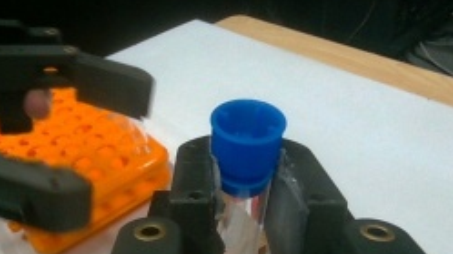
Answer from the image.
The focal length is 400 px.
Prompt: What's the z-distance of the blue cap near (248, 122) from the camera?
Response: Roughly 8 centimeters from the viewpoint.

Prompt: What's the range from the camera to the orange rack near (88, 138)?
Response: The orange rack near (88, 138) sits about 35 centimeters away.

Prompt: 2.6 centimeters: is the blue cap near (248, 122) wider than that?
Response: No

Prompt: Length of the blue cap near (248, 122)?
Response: That's around 2 centimeters.

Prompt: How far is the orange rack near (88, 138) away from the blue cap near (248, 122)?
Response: Estimated: 30 centimeters.

